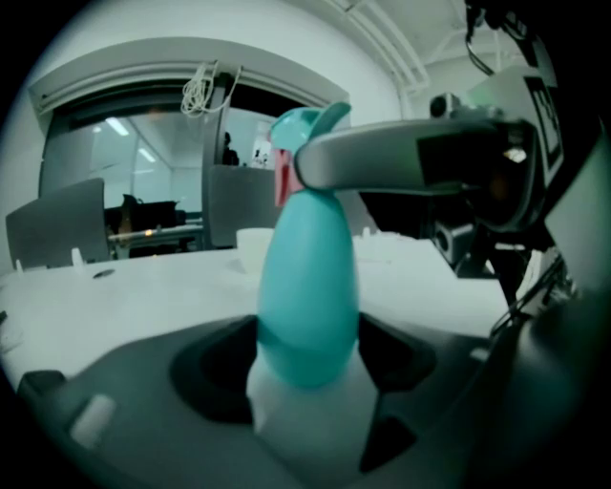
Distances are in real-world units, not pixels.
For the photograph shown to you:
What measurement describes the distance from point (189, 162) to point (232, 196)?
2.641ft

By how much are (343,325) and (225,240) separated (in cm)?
42.3

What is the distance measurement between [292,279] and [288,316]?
0.74 inches

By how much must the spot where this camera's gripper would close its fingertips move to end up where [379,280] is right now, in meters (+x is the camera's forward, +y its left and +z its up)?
(0.152, -0.135, -0.016)

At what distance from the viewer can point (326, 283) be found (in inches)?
2.56

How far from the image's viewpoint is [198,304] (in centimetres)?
16.4

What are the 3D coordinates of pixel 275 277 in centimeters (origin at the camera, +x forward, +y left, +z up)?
(6.9, 1.6, -1.6)

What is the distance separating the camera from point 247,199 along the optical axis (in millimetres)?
401

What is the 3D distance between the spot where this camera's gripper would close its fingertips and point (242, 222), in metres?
0.383

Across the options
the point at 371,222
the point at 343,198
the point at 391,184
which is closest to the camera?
the point at 391,184

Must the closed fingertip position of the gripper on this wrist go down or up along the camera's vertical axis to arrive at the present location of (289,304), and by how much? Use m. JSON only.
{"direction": "up", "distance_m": 0.025}

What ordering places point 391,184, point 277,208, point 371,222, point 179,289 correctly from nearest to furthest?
point 391,184, point 179,289, point 277,208, point 371,222

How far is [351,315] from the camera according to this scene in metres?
0.072

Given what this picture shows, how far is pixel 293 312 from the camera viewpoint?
6.5 centimetres

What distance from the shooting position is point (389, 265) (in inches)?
13.18

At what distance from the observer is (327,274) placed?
65 millimetres

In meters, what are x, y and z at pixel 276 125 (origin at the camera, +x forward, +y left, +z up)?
(0.078, 0.020, 0.080)

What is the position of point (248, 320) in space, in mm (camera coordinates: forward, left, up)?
(73, 33, -43)

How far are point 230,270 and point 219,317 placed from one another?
14.3 centimetres

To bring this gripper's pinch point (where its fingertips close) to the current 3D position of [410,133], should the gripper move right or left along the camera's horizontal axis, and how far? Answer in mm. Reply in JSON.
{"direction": "right", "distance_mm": 32}

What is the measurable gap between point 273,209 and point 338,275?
0.423 m

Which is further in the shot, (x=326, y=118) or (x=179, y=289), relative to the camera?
(x=179, y=289)

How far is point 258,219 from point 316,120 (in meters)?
0.404

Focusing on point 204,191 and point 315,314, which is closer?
point 315,314

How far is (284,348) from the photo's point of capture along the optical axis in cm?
6.6

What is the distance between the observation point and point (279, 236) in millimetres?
74

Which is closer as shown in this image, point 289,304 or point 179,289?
point 289,304
